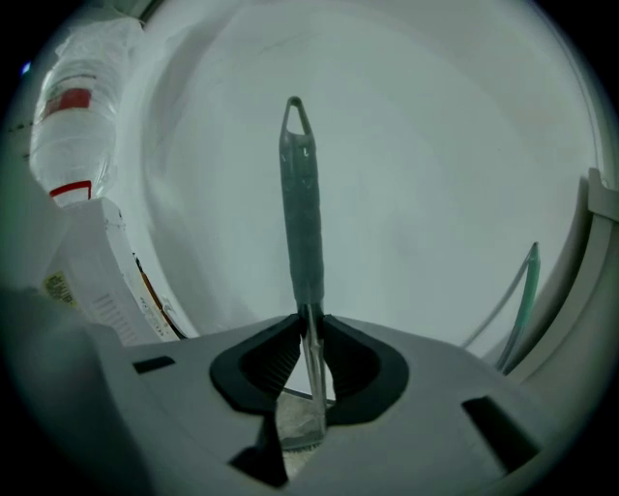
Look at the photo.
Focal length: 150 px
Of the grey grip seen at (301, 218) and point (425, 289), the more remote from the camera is point (425, 289).
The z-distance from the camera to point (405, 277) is 15.7 centimetres.
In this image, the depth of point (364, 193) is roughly 14.2 centimetres.
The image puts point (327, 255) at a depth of 17.9 centimetres.
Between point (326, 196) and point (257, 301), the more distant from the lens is point (257, 301).
